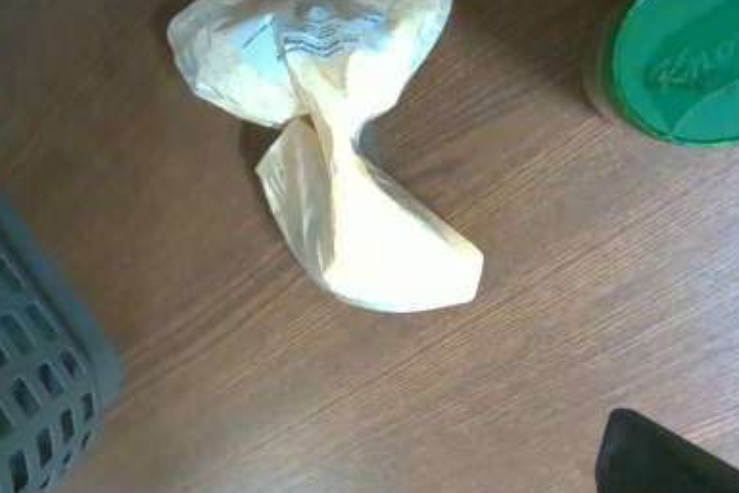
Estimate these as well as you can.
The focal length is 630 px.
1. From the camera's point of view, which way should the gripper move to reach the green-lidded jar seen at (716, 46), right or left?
right
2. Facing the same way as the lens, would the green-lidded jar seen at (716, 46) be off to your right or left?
right
